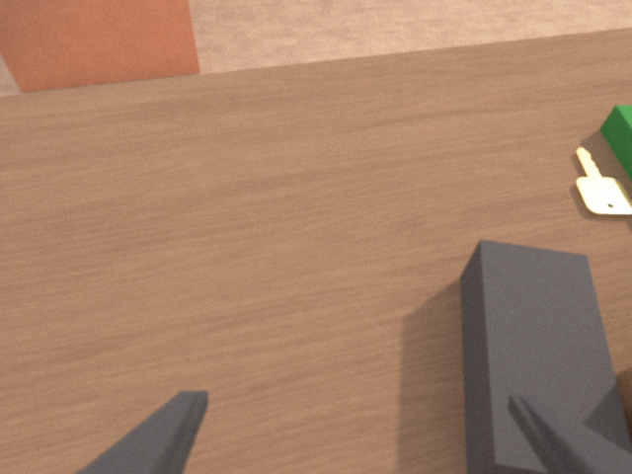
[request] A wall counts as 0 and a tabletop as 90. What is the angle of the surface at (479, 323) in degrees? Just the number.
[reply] 0
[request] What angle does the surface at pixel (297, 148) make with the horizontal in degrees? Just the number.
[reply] 0
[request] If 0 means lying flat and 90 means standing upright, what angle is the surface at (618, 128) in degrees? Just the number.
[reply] 90
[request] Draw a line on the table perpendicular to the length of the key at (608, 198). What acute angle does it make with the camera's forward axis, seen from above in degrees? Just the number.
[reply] 90
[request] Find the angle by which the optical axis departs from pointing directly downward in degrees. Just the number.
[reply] 37
